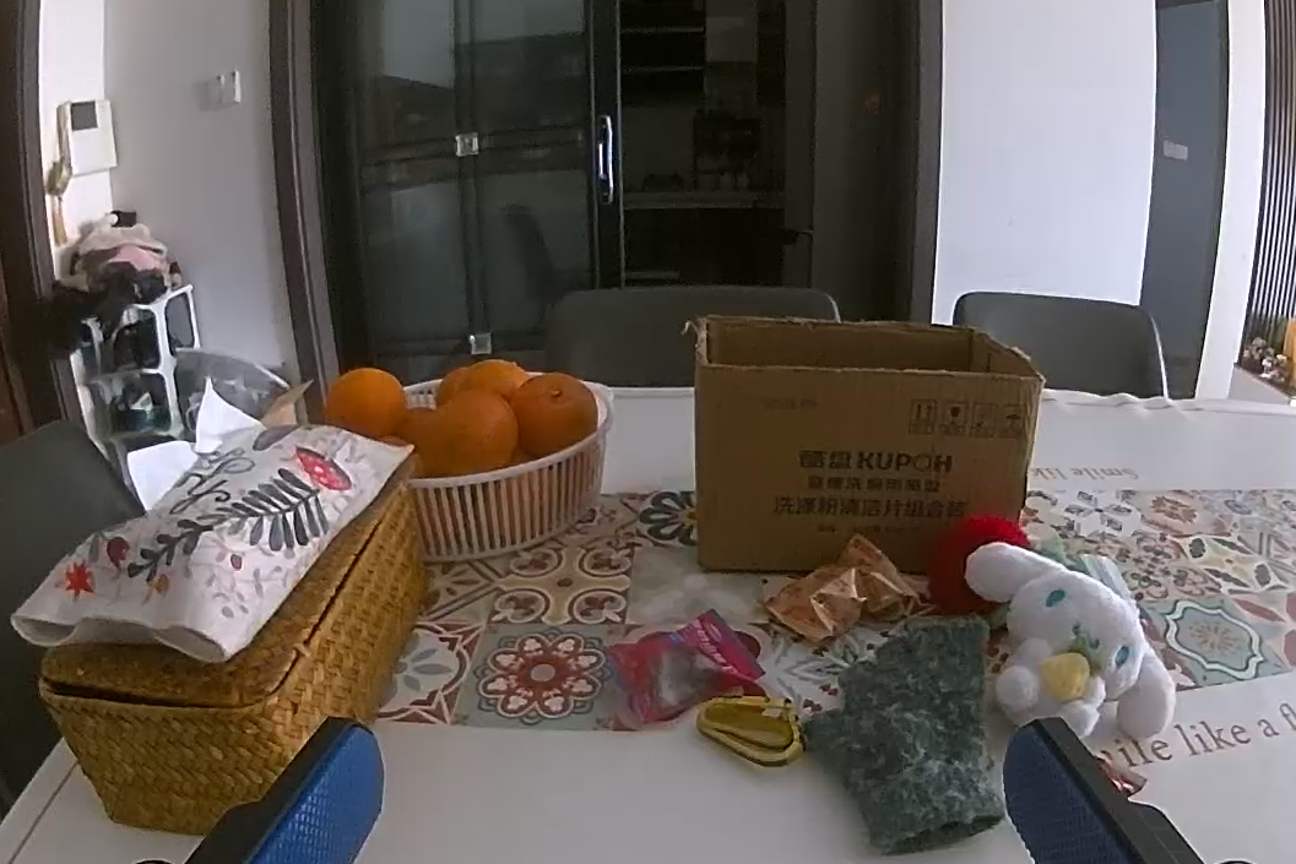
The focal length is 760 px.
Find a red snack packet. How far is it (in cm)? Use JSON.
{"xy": [690, 663], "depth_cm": 41.8}
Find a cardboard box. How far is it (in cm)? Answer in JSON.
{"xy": [827, 432], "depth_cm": 48.0}
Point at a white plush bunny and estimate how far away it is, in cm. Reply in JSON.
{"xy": [1079, 658], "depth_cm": 35.3}
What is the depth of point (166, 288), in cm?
146.7
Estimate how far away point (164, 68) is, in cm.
134.0
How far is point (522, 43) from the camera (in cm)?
149.4
